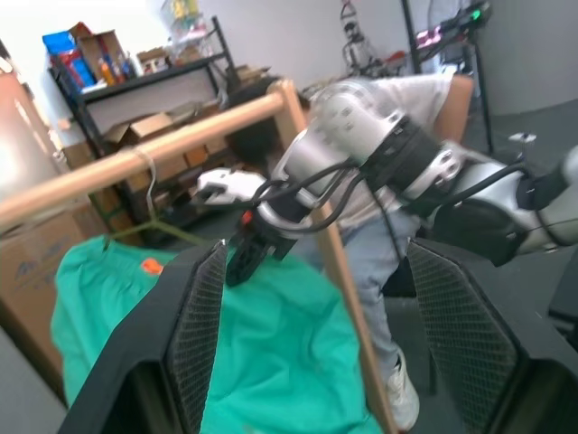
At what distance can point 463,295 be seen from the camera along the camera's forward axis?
0.253ft

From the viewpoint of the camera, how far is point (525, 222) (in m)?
0.300

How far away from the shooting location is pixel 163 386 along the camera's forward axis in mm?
61

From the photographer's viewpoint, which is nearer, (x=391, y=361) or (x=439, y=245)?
(x=439, y=245)

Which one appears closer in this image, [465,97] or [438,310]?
[438,310]

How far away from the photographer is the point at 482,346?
69mm

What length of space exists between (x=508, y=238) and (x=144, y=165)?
0.371m

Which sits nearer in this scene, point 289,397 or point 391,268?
point 289,397

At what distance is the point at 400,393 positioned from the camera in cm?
102.0

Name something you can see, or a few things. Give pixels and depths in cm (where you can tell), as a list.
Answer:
- wooden rail [163,146]: 41.6 cm
- small orange tag [151,267]
- person [397,99]

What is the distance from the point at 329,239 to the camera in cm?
56.0

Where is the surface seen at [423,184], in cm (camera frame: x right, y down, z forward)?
(11.8, -3.0, 31.5)

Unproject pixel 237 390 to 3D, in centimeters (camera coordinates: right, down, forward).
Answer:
(-5.6, 18.4, 37.7)

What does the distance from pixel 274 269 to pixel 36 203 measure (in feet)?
0.841

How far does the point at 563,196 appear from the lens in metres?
0.283

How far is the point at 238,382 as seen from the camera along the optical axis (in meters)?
0.393

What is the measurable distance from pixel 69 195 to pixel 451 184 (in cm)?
37.4
